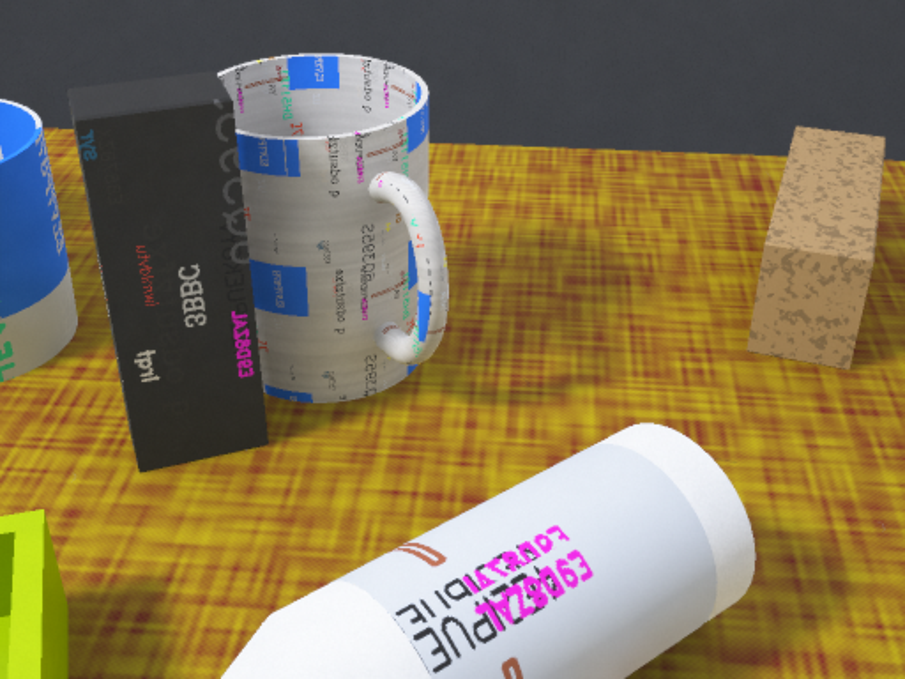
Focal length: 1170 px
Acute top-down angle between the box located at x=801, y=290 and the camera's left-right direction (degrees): 71
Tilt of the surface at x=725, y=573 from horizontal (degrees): 78
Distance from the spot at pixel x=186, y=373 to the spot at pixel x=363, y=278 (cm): 6.7
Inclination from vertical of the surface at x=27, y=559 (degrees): 90
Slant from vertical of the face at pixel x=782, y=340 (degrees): 0
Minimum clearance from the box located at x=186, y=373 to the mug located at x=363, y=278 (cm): 0.6
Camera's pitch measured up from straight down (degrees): 57
